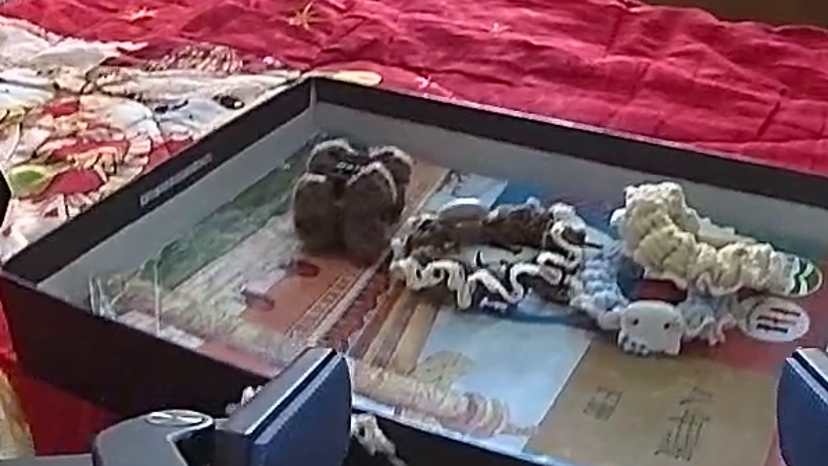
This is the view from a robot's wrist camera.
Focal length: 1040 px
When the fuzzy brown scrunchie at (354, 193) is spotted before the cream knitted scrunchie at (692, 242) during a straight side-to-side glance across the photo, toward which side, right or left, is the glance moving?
right
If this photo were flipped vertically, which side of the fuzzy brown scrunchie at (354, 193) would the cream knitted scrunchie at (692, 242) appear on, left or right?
right
